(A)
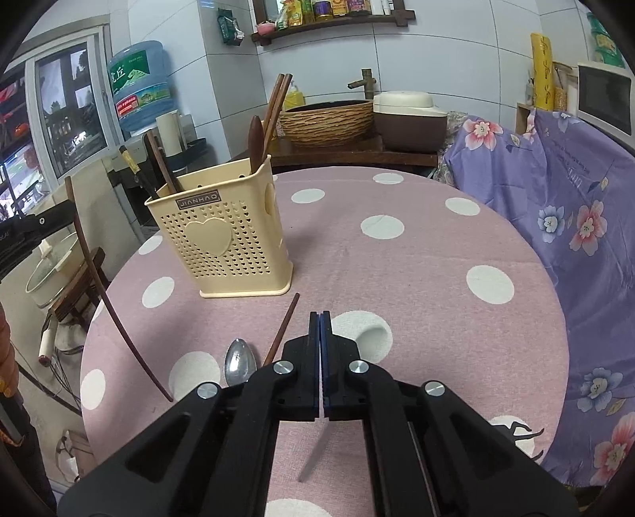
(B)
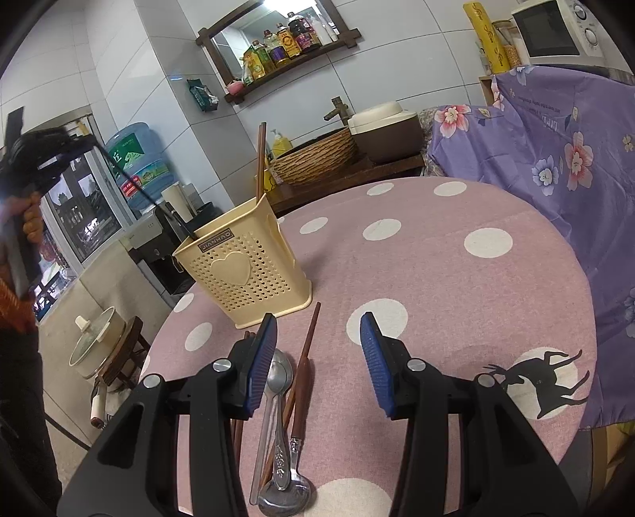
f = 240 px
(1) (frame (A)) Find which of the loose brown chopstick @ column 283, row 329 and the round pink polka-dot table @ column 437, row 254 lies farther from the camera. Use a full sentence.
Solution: For the loose brown chopstick @ column 283, row 329 versus the round pink polka-dot table @ column 437, row 254, the deeper object is the round pink polka-dot table.
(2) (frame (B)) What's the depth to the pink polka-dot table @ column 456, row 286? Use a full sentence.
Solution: The pink polka-dot table @ column 456, row 286 is at a depth of 0.247 m.
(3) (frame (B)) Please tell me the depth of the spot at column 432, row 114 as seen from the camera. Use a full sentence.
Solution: The distance between the lens and the spot at column 432, row 114 is 0.724 m.
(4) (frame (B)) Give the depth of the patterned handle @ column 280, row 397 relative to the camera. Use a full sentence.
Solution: From where the picture was taken, the patterned handle @ column 280, row 397 is about 0.226 m away.
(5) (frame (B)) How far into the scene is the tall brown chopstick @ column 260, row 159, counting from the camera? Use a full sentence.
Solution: The tall brown chopstick @ column 260, row 159 has a depth from the camera of 0.309 m.
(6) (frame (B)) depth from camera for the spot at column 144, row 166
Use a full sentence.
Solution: The range from the camera to the spot at column 144, row 166 is 0.808 m.
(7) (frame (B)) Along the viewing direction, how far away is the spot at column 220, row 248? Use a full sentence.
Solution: The z-distance from the camera to the spot at column 220, row 248 is 0.287 m.
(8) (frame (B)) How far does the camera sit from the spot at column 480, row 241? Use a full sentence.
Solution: The depth of the spot at column 480, row 241 is 0.281 m.
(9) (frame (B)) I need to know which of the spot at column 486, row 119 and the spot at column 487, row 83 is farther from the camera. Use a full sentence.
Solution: Of the spot at column 486, row 119 and the spot at column 487, row 83, the one farther from the camera is the spot at column 487, row 83.
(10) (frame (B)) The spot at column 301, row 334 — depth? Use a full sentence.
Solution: From where the picture was taken, the spot at column 301, row 334 is about 0.301 m away.
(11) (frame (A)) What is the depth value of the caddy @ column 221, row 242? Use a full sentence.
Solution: The distance between the lens and the caddy @ column 221, row 242 is 0.252 m.
